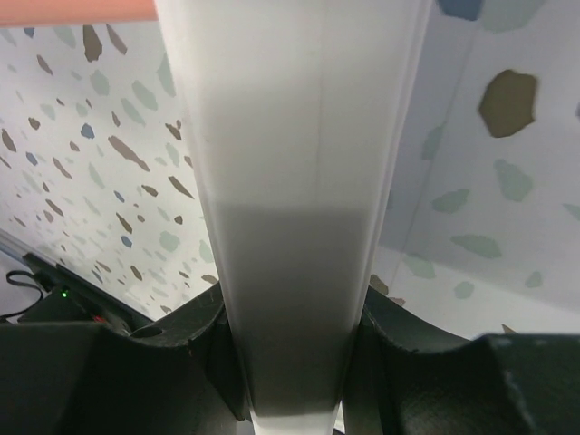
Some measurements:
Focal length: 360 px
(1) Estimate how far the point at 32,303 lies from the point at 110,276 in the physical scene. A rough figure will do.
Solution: 19 centimetres.
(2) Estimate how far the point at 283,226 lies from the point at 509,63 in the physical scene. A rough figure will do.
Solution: 8 centimetres.
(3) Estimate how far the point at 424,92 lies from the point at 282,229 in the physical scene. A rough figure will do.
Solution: 7 centimetres.
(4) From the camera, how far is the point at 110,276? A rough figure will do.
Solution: 37 centimetres.
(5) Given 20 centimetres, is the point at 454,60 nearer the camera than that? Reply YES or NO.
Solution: YES.
